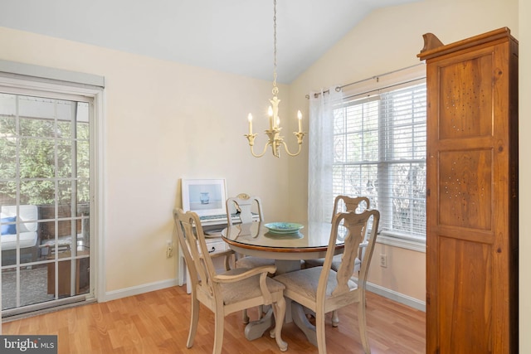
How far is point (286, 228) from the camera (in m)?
2.494
